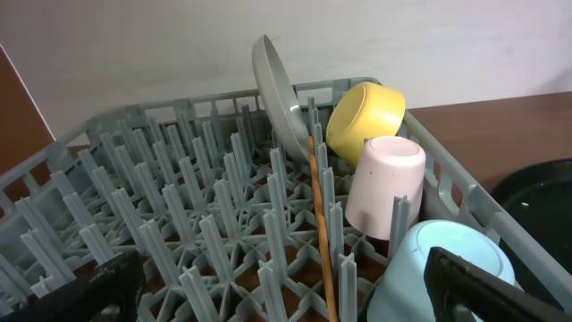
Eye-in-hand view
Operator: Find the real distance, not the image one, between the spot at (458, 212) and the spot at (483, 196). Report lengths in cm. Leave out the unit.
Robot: 3.2
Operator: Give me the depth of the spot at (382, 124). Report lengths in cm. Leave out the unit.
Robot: 33.6
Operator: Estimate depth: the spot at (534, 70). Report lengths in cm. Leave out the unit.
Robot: 56.3
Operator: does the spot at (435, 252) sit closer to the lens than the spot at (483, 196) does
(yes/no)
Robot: yes
